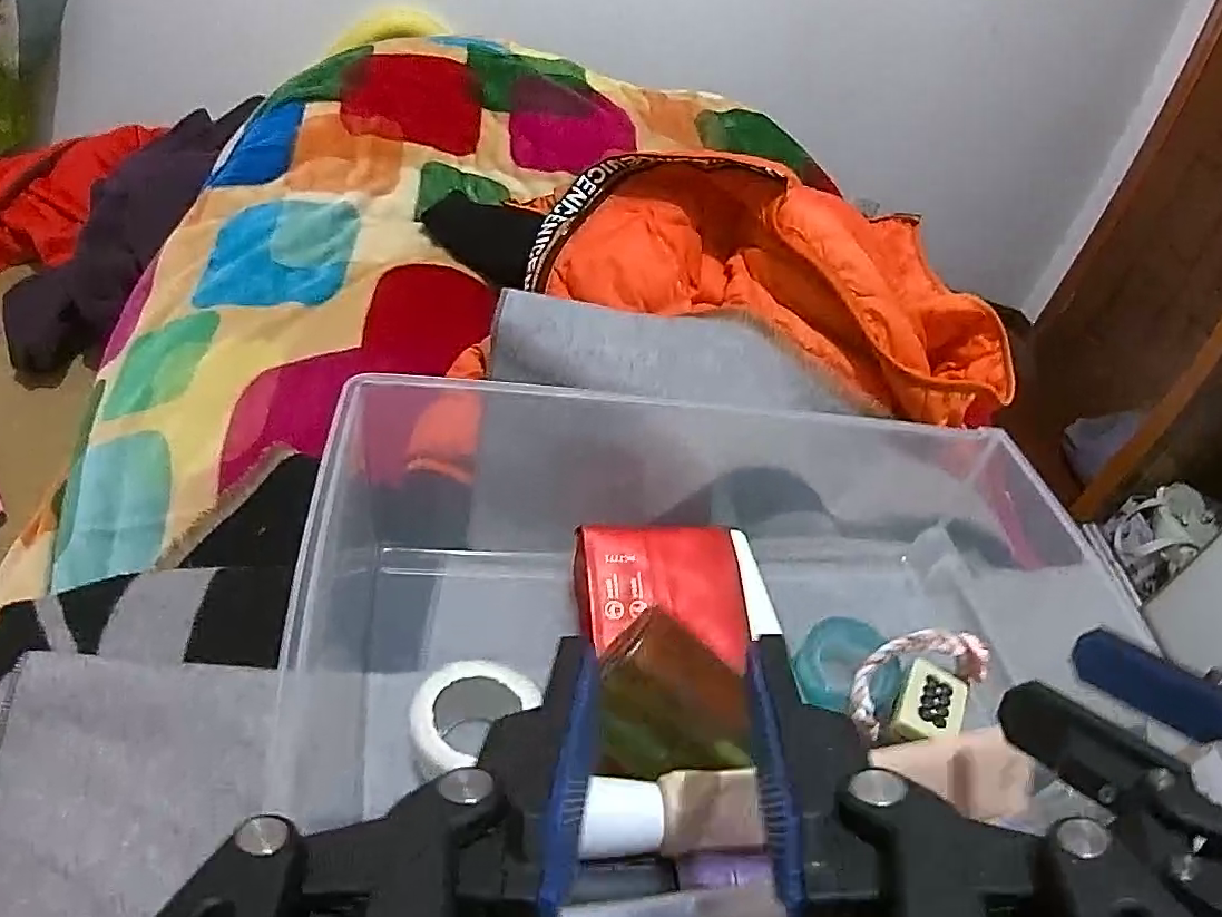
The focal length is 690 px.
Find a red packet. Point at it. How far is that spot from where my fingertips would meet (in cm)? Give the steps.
Where the fingertips would meet: at (678, 663), depth ≈ 13.1 cm
Red packet: at (687, 572), depth ≈ 23.3 cm
Forward = object depth − fingertip depth = 23.3 − 13.1 = 10.2 cm
Right of the fingertips ≈ 0.3 cm
Down from the fingertips ≈ -0.5 cm
Total distance = √(forward² + right² + down²) = √(10.2² + 0.3² + (-0.5)²) = 10.2 cm
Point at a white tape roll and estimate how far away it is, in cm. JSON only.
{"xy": [465, 692], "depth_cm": 18.2}
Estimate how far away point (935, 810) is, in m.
0.070
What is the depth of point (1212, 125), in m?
1.402
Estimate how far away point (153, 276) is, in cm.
42.3
